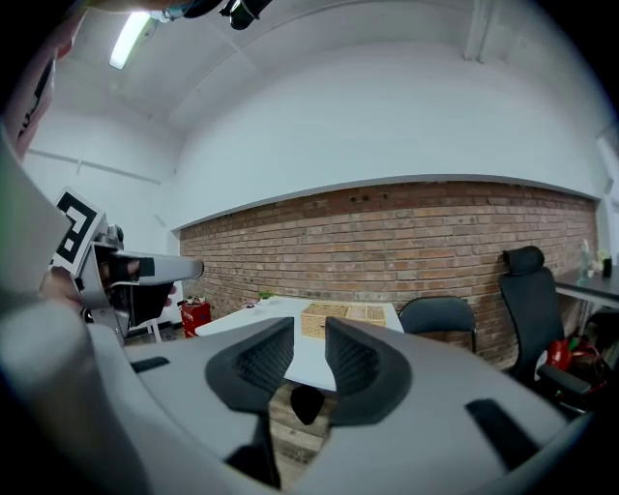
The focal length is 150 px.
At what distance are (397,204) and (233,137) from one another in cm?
150.9

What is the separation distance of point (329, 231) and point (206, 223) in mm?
1363

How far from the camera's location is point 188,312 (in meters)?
1.208

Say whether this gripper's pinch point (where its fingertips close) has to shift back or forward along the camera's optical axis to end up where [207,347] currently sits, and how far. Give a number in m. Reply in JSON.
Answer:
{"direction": "back", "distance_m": 0.053}

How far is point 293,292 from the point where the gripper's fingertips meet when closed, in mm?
897

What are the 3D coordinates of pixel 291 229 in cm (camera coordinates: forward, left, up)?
(98.8, 12.5, 11.0)

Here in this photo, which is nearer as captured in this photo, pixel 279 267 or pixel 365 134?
pixel 365 134

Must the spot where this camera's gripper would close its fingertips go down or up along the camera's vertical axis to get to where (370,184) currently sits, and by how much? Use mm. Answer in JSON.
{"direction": "up", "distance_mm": 389}

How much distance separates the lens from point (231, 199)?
104.1 centimetres

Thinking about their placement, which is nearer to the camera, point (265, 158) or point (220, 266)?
point (265, 158)

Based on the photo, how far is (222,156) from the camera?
3.770 feet

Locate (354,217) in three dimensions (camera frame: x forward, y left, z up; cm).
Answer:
(83.3, -26.4, 16.9)

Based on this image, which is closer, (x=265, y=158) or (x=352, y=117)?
(x=352, y=117)

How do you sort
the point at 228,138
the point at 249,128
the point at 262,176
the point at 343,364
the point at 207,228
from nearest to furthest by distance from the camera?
the point at 343,364, the point at 262,176, the point at 249,128, the point at 228,138, the point at 207,228

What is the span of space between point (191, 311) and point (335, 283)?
1.447 m

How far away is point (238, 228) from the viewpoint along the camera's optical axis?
1.190m

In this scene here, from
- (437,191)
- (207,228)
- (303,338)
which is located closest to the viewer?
(303,338)

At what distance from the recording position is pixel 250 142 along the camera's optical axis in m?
1.009

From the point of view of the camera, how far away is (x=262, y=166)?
0.938 metres

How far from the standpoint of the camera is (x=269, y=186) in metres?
0.904

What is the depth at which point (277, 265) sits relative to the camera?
1.018 meters

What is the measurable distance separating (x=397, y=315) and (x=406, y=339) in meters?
0.836

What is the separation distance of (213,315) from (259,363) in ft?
5.747

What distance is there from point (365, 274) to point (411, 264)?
0.868 ft

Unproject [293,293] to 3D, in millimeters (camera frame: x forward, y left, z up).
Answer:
(959, 110, -325)

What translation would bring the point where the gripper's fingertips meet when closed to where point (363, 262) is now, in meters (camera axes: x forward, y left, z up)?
(0.696, -0.311, -0.043)

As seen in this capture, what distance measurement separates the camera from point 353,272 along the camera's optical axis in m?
0.820
